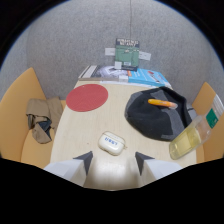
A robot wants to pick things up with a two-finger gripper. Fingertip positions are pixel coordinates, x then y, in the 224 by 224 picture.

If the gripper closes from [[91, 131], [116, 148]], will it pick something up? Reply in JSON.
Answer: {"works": false, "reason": "finger_hits_object"}

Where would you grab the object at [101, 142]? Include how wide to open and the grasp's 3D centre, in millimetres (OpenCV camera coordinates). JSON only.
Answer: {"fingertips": [[104, 155], [117, 134]], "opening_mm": 66, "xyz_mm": [-1, 76, 200]}

